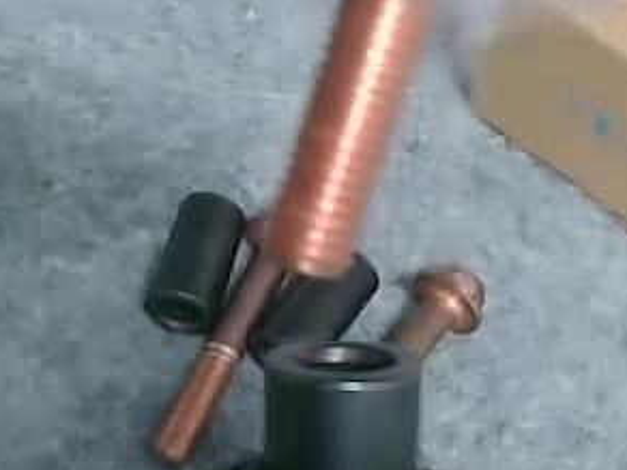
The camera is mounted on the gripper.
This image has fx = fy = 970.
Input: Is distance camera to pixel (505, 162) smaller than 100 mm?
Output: no
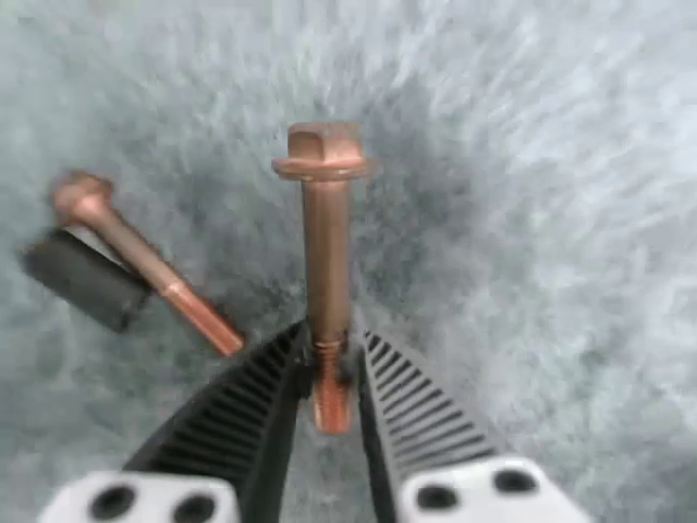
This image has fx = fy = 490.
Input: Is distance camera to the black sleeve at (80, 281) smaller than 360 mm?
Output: yes
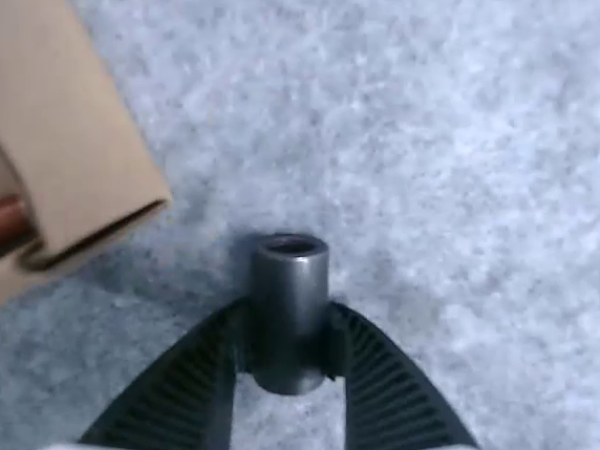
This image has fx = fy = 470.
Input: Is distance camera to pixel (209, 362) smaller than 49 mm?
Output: no
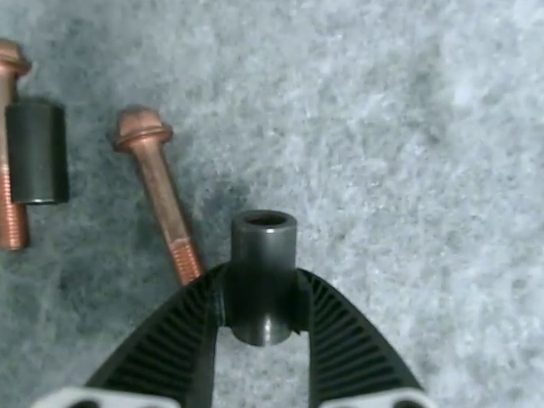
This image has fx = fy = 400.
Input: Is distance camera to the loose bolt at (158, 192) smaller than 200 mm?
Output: yes
